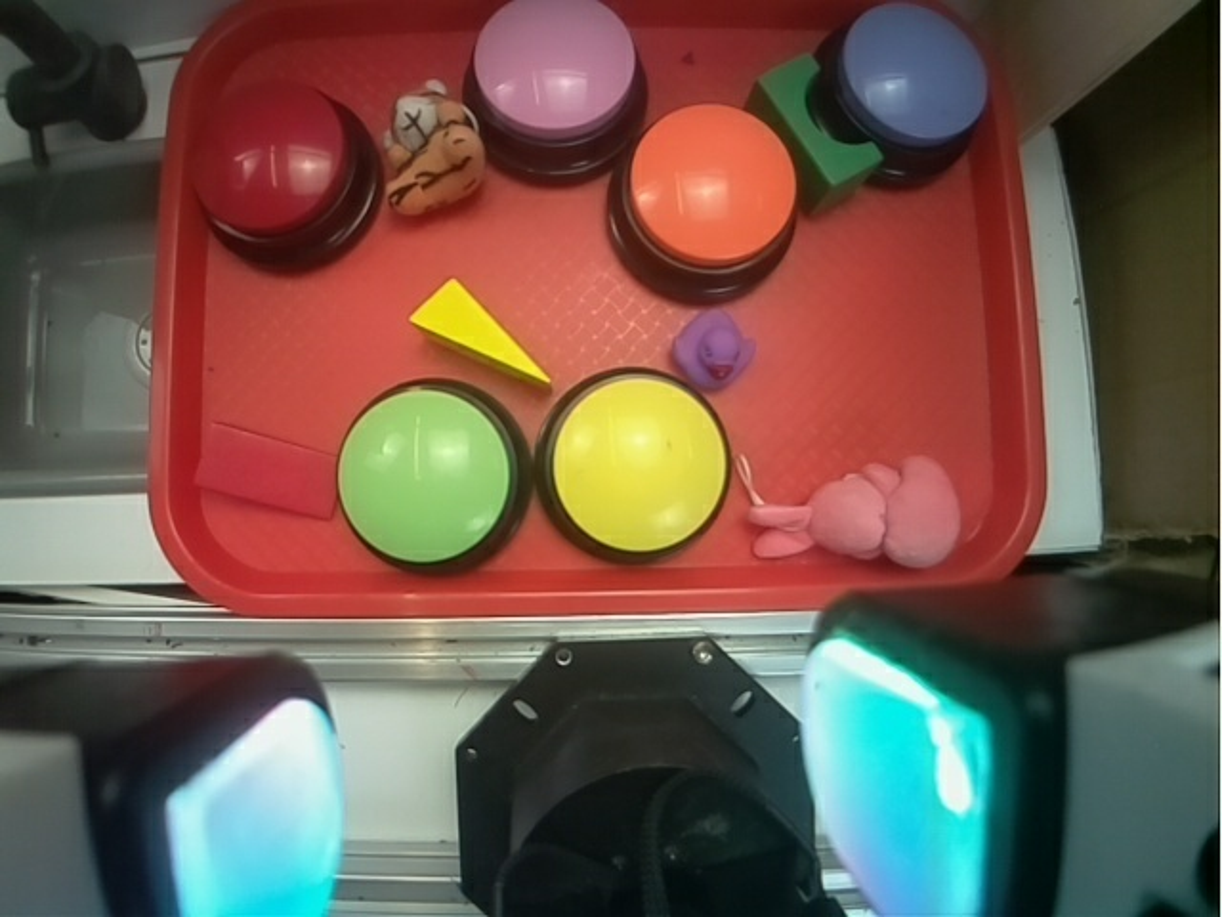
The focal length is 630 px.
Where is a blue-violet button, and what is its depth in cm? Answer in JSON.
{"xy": [902, 73], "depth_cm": 26.0}
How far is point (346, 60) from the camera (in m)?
0.295
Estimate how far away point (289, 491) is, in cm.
27.9
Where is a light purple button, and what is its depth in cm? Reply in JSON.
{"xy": [556, 63], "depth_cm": 26.4}
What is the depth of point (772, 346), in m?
0.293
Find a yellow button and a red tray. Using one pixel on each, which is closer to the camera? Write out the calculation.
Yellow button: pixel (634, 461), depth ≈ 25.4 cm
Red tray: pixel (917, 308), depth ≈ 29.7 cm
Depths: 25.4 < 29.7
Closer: yellow button
